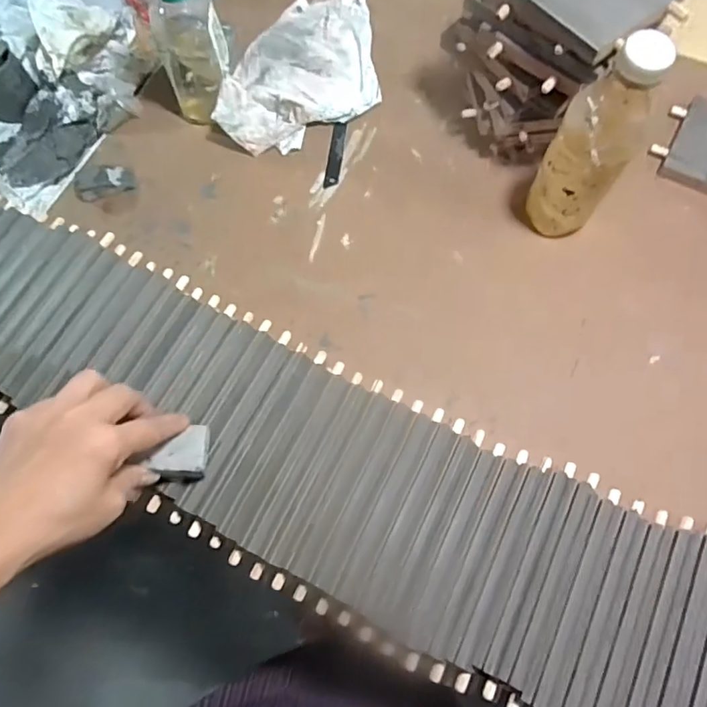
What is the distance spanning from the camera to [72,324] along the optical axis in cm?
47.1

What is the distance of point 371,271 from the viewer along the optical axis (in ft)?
1.966

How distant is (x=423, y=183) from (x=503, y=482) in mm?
368

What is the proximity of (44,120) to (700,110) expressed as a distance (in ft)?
2.593

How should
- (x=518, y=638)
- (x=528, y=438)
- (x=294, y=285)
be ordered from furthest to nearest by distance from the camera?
(x=294, y=285), (x=528, y=438), (x=518, y=638)

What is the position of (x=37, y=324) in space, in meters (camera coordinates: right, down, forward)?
(-0.277, -0.024, 0.469)

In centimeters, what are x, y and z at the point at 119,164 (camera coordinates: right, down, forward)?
(-28.1, -22.5, 65.4)

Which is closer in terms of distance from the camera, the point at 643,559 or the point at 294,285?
the point at 643,559

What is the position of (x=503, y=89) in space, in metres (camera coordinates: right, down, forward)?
(0.151, -0.265, 0.558)

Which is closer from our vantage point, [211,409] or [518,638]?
[518,638]

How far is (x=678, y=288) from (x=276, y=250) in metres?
0.441

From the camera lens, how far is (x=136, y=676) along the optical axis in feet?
4.215

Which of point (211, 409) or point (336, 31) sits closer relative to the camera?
point (211, 409)

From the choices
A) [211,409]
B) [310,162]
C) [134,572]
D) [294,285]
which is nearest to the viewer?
[211,409]

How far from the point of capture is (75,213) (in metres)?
0.626

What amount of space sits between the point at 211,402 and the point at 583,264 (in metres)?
0.417

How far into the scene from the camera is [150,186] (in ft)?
2.140

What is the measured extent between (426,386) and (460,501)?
16.3cm

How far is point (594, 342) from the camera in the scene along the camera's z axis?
562mm

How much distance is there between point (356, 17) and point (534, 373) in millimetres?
519

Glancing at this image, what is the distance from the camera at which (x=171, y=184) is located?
2.144ft

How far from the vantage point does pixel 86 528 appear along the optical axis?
1.054 feet

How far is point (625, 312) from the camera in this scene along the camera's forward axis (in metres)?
0.571
